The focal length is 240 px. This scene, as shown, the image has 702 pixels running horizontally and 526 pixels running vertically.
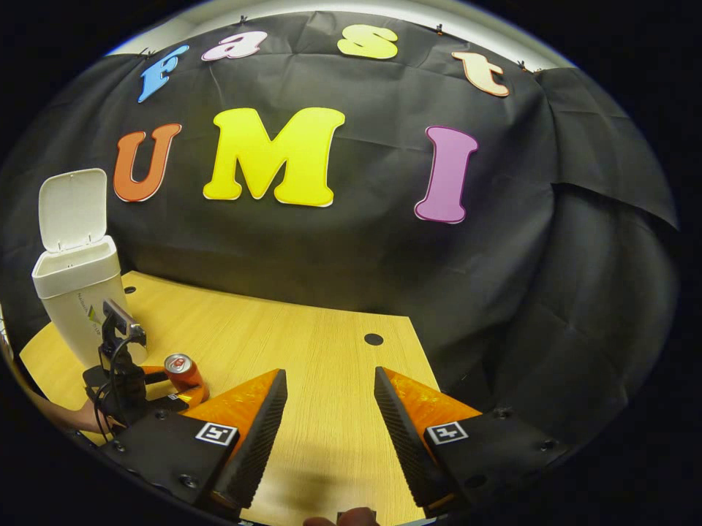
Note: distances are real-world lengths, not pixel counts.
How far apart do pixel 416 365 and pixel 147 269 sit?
967 mm

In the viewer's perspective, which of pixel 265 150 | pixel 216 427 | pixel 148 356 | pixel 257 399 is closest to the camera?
pixel 216 427

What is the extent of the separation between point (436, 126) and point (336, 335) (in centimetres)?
73.5

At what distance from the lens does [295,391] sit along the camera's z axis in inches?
16.12

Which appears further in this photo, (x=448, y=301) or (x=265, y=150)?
(x=448, y=301)

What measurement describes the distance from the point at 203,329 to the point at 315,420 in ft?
1.32

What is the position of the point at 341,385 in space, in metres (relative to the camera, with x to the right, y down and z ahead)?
(-0.016, 0.307, 0.454)

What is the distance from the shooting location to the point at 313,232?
2.018 ft

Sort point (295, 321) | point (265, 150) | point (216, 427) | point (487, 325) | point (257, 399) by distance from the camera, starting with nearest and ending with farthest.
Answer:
point (216, 427) → point (257, 399) → point (265, 150) → point (295, 321) → point (487, 325)

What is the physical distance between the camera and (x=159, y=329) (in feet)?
1.49

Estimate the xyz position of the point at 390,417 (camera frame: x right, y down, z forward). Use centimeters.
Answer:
(2.4, 9.4, 10.0)

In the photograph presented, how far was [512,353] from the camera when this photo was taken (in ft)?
2.12

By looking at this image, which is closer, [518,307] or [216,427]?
[216,427]

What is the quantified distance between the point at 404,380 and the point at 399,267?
1.887 feet

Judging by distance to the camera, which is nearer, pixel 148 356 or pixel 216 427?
pixel 216 427

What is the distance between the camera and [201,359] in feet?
1.37

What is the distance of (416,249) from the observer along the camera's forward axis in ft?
2.16

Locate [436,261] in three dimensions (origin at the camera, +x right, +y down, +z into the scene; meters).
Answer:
(0.260, -0.005, 0.681)

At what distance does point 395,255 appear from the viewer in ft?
2.18

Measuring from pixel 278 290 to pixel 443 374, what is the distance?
812mm

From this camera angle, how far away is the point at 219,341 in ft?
1.63

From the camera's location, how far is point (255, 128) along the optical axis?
0.49 m

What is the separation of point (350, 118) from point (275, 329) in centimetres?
68.2
